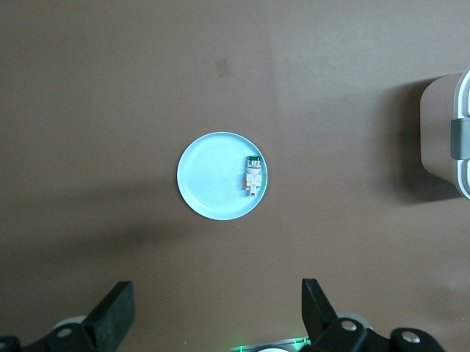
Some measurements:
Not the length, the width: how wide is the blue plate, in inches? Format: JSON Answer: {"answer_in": 7.3}
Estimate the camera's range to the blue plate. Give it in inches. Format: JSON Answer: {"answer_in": 23.3}
